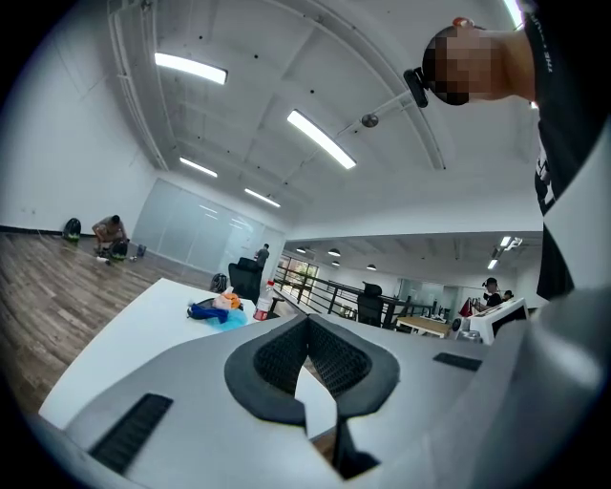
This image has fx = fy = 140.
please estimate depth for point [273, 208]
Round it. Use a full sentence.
The distance between the lens and point [273, 208] is 5.8 m.
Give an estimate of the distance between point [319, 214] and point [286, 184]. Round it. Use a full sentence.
A straight line from point [319, 214] to point [286, 184] would be 1.6 m long.
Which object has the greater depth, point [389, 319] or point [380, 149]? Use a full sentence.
Checking point [389, 319] against point [380, 149], the farther from the camera turns out to be point [380, 149].
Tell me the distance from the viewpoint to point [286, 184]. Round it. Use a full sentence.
As far as I can tell, point [286, 184] is 4.8 m from the camera.
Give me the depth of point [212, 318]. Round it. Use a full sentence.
From the lens, point [212, 318] is about 0.5 m away.
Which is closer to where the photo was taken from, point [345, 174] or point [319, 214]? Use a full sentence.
The nearer to the camera, of point [345, 174] and point [319, 214], is point [345, 174].
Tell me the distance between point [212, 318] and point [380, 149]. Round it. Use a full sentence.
As the crow flies, point [212, 318] to point [380, 149] is 3.4 m.
